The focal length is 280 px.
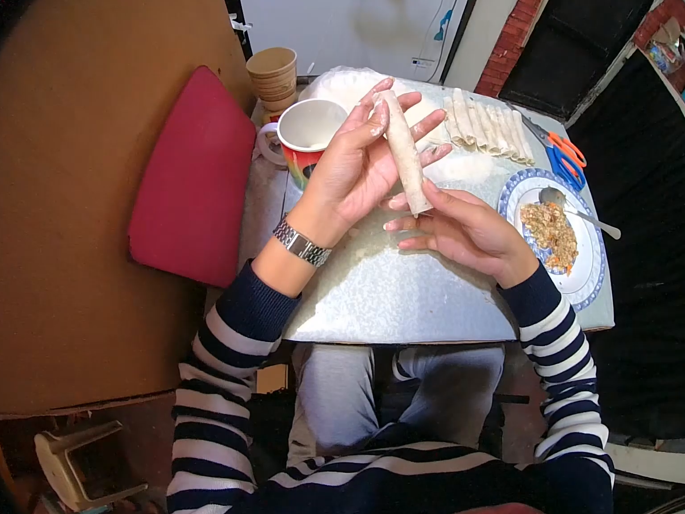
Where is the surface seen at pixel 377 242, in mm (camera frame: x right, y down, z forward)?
(42, -18, 327)

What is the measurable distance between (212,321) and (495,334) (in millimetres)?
318

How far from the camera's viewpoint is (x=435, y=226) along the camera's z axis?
279mm

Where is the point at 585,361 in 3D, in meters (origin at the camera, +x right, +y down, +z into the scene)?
(0.297, 0.128, 0.219)

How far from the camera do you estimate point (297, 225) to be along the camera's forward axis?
0.769 feet

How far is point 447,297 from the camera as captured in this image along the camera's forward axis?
0.305 m

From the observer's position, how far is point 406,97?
20.9cm

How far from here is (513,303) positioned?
0.259 meters

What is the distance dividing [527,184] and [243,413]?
460 millimetres

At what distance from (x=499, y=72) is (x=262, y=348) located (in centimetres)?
114.0

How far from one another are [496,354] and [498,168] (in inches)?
11.25

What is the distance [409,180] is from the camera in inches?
9.10

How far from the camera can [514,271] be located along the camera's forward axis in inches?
9.33

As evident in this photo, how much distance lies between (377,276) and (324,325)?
0.082 meters

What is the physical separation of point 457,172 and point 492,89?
32.26 inches

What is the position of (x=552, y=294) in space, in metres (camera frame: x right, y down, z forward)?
(0.231, 0.041, 0.237)

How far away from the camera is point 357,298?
0.307m

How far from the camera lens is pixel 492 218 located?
0.218 meters
